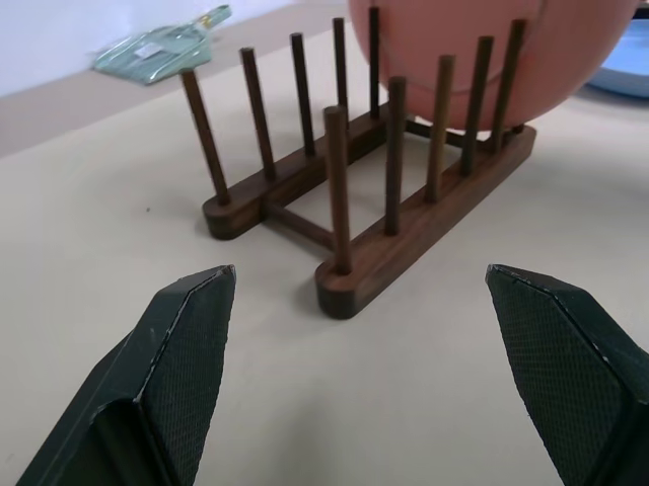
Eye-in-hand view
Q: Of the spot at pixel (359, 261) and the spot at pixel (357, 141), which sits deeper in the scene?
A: The spot at pixel (357, 141).
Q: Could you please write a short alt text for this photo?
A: A dark wooden rack with upright pegs stands on a pale surface in front of a robot gripper.
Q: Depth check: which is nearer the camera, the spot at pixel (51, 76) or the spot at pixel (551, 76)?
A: The spot at pixel (551, 76).
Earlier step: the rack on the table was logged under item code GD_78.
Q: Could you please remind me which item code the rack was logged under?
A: Item code GD_78.
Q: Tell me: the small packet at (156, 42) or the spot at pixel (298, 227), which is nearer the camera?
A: The spot at pixel (298, 227).
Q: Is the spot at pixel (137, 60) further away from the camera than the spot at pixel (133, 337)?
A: Yes.
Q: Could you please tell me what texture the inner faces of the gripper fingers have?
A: They have a fine, mesh-like texture.
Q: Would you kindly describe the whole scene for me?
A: A dark brown wooden rack with two rows of upright pegs sits on a pale surface, with a large rounded pink object behind it. A teal packet lies at the upper left, and part of a blue object shows at the right edge. Two dark gripper fingers reach in from the bottom corners.
